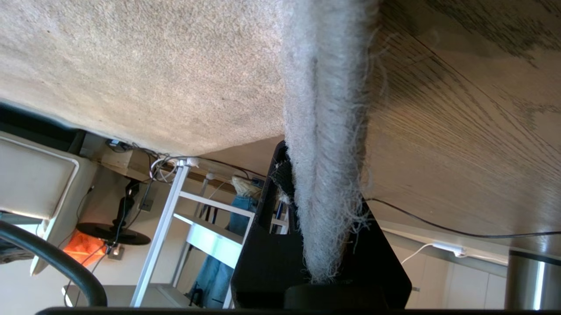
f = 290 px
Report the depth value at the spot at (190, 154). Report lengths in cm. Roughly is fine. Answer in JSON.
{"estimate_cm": 110}
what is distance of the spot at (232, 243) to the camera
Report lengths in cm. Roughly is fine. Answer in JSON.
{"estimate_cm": 136}
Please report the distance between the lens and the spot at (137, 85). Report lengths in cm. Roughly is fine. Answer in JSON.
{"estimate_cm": 42}
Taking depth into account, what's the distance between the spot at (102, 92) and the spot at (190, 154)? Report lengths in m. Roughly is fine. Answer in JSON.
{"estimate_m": 0.59}
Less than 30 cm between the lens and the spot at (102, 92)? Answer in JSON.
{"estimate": false}
